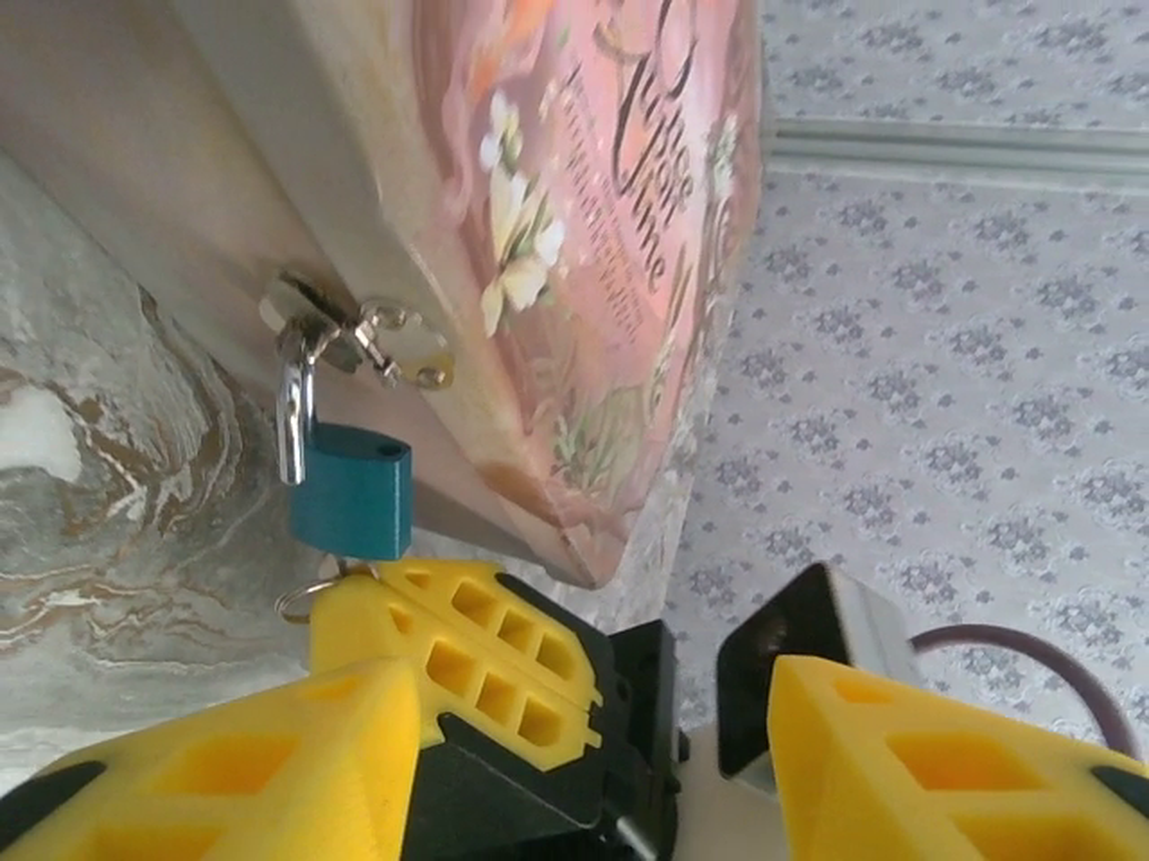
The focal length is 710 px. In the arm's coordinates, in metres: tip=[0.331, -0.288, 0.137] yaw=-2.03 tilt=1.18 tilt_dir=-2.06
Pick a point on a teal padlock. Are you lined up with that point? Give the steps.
Teal padlock: pixel (352, 501)
Going straight down, the gripper lands at: (17, 507)
Gap right in the picture ≈ 0.026 m
Gap up in the picture ≈ 0.001 m
Picture right, in the arm's axes = (cos(yaw), sin(yaw)) = (cos(-2.03), sin(-2.03)) = (-0.443, -0.896)
Picture up, in the arm's axes = (-sin(yaw), cos(yaw)) = (0.896, -0.443)
Move = gap right * picture right + gap up * picture up = 0.026 * (-0.443, -0.896) + 0.001 * (0.896, -0.443) = (-0.011, -0.024) m
Target = tip + move = (0.331, -0.288) + (-0.011, -0.024) = (0.320, -0.312) m
Distance to move = sqrt((-0.011)^2 + (-0.024)^2) = 0.026 m
Lined up (within 0.02 m)? 0.026 >= 0.02, so no
